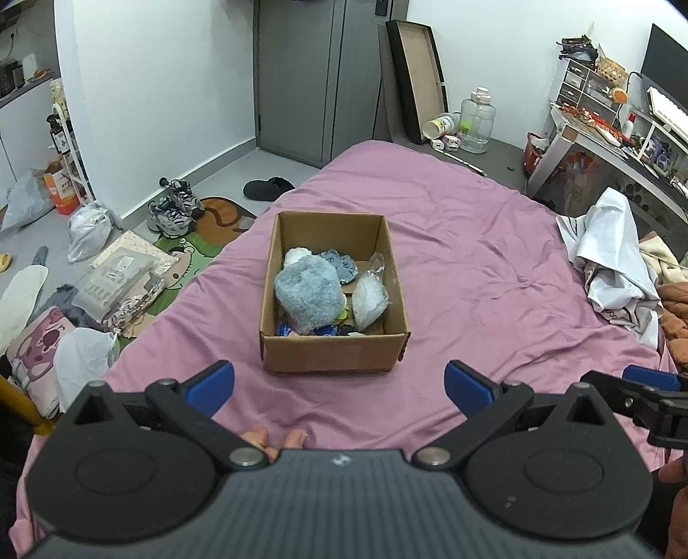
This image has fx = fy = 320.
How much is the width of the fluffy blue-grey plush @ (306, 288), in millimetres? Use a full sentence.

The fluffy blue-grey plush @ (306, 288) has a width of 74 millimetres.

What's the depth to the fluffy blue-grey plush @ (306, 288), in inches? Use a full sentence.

The estimated depth of the fluffy blue-grey plush @ (306, 288) from the camera is 14.4 inches.

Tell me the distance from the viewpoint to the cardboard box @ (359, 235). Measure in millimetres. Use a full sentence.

In camera coordinates, the cardboard box @ (359, 235) has a depth of 478 millimetres.

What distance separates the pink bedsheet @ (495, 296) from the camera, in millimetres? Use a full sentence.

Looking through the camera, the pink bedsheet @ (495, 296) is about 474 millimetres away.

